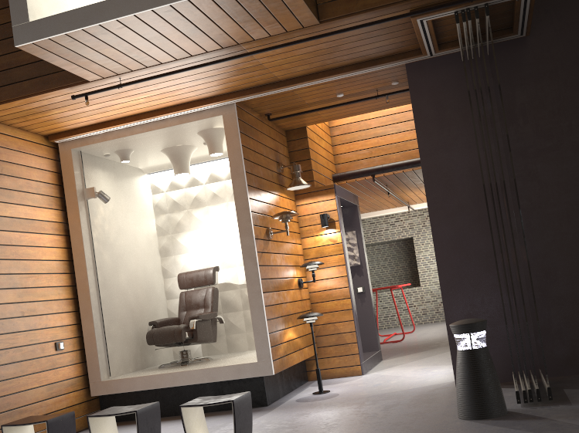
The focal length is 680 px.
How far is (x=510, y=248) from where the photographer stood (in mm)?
5877

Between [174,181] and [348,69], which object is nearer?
[348,69]

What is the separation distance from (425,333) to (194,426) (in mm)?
8467

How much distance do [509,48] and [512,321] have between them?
266 cm

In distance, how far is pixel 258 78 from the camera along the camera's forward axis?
6.37 meters

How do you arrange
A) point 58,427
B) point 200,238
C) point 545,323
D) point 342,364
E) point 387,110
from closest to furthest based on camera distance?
1. point 58,427
2. point 545,323
3. point 342,364
4. point 200,238
5. point 387,110

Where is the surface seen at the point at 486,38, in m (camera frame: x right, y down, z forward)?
(1.64, -1.48, 5.77)

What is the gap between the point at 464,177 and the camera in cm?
627

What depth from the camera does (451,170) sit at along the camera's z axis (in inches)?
249

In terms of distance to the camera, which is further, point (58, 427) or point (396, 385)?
point (396, 385)

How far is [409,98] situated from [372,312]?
10.0 ft

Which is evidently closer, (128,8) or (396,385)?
(128,8)

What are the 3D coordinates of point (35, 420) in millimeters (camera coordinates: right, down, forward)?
(-1957, 1575, 5254)

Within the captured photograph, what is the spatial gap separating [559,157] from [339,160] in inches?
159

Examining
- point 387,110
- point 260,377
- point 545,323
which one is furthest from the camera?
point 387,110

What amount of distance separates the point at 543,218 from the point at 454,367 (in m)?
1.57

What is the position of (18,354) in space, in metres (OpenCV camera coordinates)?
(-2.45, 1.26, 6.21)

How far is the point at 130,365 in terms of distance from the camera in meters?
7.62

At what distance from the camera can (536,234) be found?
6053mm

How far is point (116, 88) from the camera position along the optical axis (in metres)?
5.87

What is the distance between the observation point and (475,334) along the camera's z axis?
15.6 ft

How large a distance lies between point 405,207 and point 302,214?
620 cm

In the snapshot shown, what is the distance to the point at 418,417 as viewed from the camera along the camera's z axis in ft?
16.5
